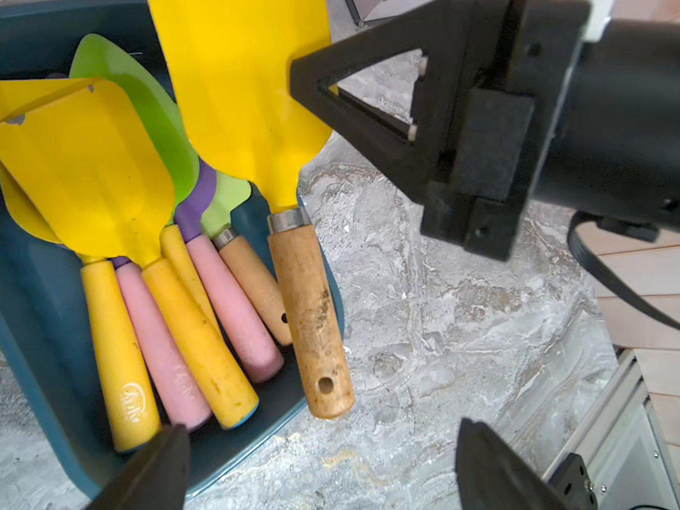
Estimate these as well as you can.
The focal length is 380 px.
Query: fingertips—the dark teal plastic storage box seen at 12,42 distance?
Result: 23.2 cm
Query: Tell me the sideways distance I'd have to cover to line up with the wooden handle seen at 296,250.
Result: 1.1 cm to the left
Query: how far do I still have to push forward to be even with the wooden handle seen at 296,250
Result: 7.6 cm
Query: Vertical offset of the wooden handle seen at 296,250 w.r.t. gripper axis, end-effector frame.
Result: 0.6 cm up
